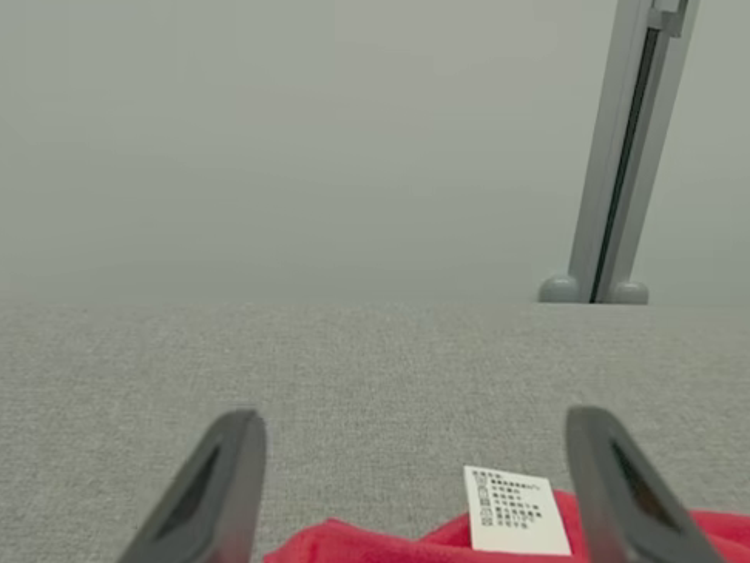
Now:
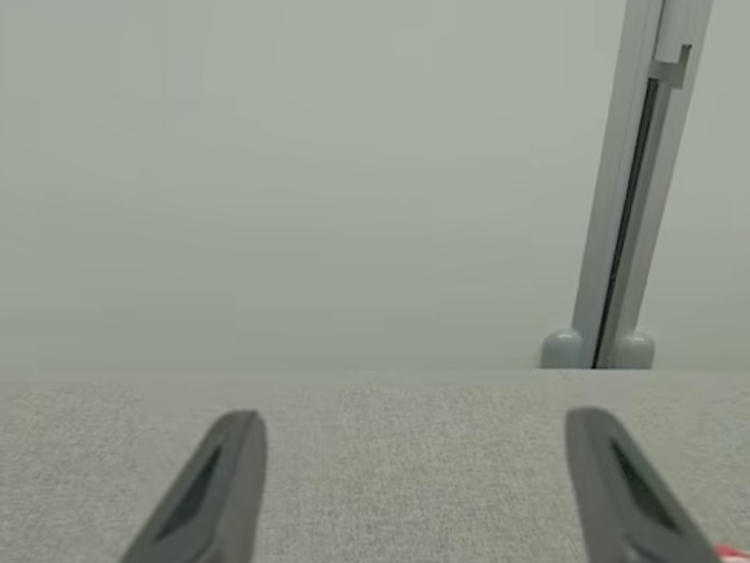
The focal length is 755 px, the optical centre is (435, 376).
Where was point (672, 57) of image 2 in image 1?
[670, 6]
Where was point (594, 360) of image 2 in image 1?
[592, 297]
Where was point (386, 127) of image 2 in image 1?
[389, 71]
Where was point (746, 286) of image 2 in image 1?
[738, 235]
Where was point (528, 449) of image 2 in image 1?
[508, 365]
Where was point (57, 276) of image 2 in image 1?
[70, 215]
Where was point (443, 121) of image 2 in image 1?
[444, 66]
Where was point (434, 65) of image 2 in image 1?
[436, 10]
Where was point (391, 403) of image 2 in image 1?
[383, 324]
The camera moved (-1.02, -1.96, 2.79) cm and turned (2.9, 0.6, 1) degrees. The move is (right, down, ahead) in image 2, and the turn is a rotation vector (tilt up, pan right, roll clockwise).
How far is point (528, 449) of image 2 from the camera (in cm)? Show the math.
In image 1: (508, 365)
Lens distortion: small
Without the rotation = (508, 365) rotated by (-2.9, -0.6, -1) degrees = (500, 402)
Parallax in y = 402 - 449 = -47 px
Pixels from centre = 402 - 376 = 26 px
Depth = (focal length * move down - pixels from centre * move ahead) / parallax = (755 * (-1.96) - 26 * 2.79) / (-47) = (-1479.8 - 72.54) / (-47) = -1552.34 / (-47) = 33.0 cm
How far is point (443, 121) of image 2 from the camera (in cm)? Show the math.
In image 1: (444, 66)
Lens distortion: small
Without the rotation = (444, 66) rotated by (-2.9, -0.6, -1) degrees = (431, 110)
Parallax in x = 431 - 443 = -12 px
Pixels from centre = 431 - 435 = -4 px
Depth = (focal length * move right - pixels from centre * move ahead) / parallax = (755 * (-1.02) - (-4) * 2.79) / (-12) = (-770.1 - (-11.16)) / (-12) = -758.94 / (-12) = 63.2 cm
